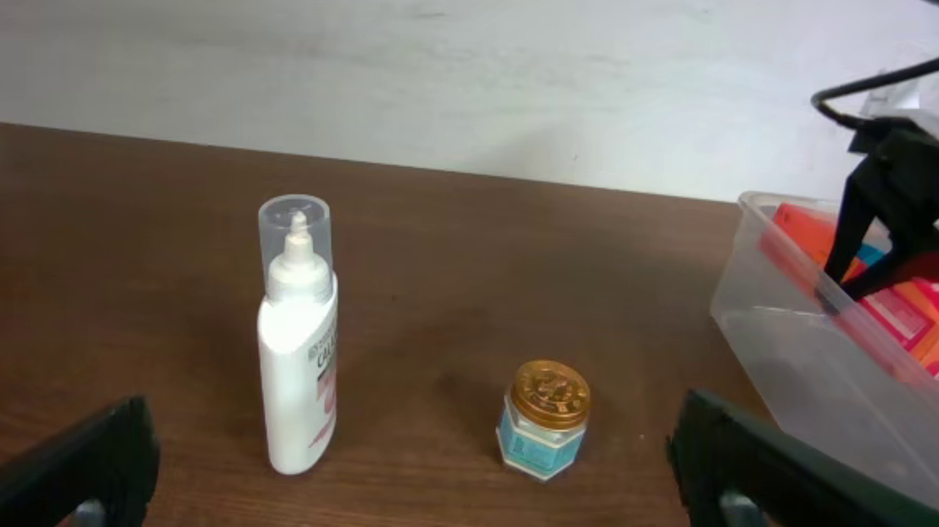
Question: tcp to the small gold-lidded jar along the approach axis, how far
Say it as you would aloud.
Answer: one hundred twenty-three millimetres

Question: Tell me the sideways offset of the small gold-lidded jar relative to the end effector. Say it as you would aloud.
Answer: sixty millimetres to the right

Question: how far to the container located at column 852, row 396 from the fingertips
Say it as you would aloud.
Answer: two hundred ninety-four millimetres

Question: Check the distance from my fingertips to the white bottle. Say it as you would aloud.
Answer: one hundred forty millimetres

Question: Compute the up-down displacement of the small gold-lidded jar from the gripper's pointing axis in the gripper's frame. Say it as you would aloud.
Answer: one hundred thirty-one millimetres down

